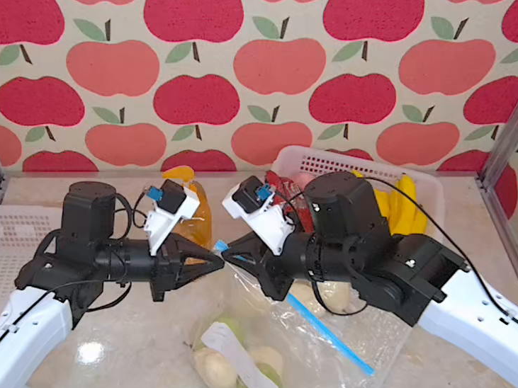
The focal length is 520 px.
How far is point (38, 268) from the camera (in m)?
0.587
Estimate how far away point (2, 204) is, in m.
1.198
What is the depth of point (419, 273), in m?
0.504
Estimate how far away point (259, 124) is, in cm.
117.5
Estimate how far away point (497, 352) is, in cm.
46.8
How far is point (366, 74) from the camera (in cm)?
108.1
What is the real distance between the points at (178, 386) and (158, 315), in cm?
14.4
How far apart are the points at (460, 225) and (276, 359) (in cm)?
56.5
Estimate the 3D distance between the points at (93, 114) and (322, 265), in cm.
74.3
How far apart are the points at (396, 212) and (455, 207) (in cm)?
22.0
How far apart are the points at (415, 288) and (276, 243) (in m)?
0.173
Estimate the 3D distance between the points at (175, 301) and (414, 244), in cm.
29.9
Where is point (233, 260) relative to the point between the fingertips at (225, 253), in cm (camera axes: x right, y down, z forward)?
1.0, 0.8, -1.4
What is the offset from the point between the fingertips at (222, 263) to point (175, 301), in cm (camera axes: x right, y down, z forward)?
-6.1, 4.5, -5.3
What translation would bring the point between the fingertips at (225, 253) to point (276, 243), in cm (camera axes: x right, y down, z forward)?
5.7, -1.8, -9.2
